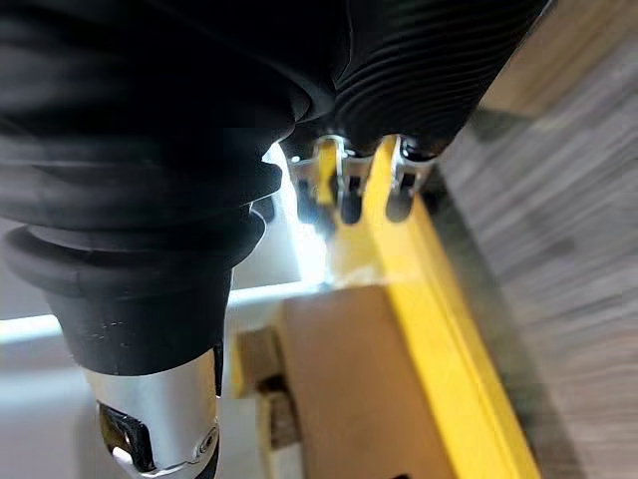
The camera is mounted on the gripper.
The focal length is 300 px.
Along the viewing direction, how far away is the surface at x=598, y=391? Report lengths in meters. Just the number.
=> 0.531
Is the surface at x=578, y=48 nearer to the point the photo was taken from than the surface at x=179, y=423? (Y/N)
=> N
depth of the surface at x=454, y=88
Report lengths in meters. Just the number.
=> 0.086
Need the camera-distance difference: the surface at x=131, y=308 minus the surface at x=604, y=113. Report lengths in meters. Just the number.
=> -0.421
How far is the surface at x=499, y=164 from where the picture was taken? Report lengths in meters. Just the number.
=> 0.653
